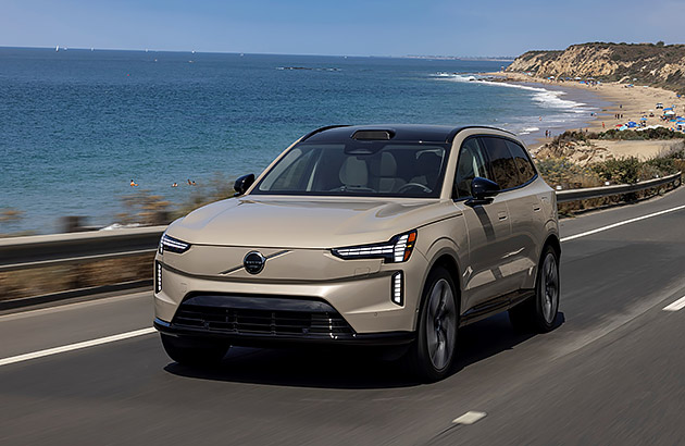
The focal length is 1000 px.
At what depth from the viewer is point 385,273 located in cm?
602

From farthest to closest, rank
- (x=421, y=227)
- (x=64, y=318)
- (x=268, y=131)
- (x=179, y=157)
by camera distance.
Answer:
(x=268, y=131) → (x=179, y=157) → (x=64, y=318) → (x=421, y=227)

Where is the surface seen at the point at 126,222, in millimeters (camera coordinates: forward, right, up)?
(12750, -2747, 7)

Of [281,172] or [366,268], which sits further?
[281,172]

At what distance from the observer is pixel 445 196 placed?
7090 mm

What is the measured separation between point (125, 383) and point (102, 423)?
1.06m

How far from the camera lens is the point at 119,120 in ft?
261

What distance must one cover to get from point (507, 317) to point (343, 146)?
294 centimetres

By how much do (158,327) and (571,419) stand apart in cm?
261

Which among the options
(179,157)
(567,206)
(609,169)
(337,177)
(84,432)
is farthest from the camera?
(179,157)

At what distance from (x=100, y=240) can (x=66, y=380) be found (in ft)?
12.8

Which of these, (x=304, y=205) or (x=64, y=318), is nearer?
(x=304, y=205)

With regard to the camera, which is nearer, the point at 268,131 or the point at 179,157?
the point at 179,157

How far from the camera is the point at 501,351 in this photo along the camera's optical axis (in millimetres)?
7934

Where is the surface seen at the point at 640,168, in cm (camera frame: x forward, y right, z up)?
(3584, 1068, 196)

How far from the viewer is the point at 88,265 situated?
11.0m

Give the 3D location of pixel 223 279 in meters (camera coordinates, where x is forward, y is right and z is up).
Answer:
(6.03, -0.72, -0.34)

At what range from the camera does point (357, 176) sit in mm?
7457

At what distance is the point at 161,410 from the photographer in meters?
5.80

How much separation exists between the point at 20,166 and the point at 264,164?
11.9 m

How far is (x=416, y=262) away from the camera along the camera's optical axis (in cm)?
617

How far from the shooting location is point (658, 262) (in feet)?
48.3

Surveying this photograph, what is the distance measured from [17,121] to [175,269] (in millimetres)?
74054
